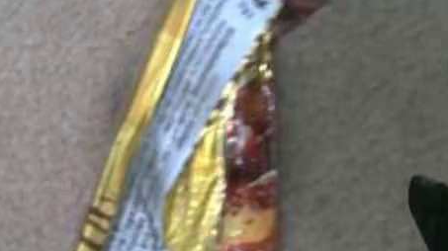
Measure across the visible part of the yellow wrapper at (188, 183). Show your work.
Real size ≈ 6.2 cm
Opposite edges: (107, 157), (279, 213)
Apparent size = √((279 − 107)² + (213 − 157)²) = 181 px
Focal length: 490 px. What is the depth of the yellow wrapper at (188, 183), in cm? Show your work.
Depth = focal length × real size ÷ apparent size = 490 × 6.2 ÷ 181 = 16.8 cm
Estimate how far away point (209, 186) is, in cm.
16.5
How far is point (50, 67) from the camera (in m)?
0.200
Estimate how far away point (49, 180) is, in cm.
19.9
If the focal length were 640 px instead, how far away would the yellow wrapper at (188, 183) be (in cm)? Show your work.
Depth = focal length × real size ÷ apparent size = 640 × 6.2 ÷ 181 = 21.9 cm
